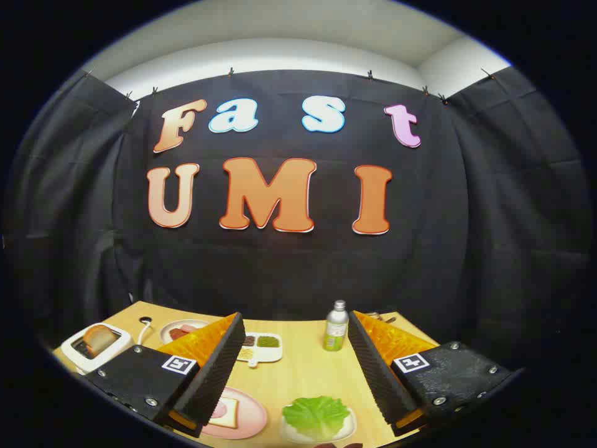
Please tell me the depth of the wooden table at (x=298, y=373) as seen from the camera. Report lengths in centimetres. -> 36.4 centimetres
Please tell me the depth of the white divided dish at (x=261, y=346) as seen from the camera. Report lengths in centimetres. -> 46.4 centimetres
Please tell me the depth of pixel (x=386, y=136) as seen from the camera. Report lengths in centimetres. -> 73.5 centimetres
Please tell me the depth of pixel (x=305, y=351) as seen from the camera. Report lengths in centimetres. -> 47.2 centimetres
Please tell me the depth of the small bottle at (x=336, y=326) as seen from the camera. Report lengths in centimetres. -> 45.7 centimetres
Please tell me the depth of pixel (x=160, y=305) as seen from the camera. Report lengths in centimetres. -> 79.8 centimetres
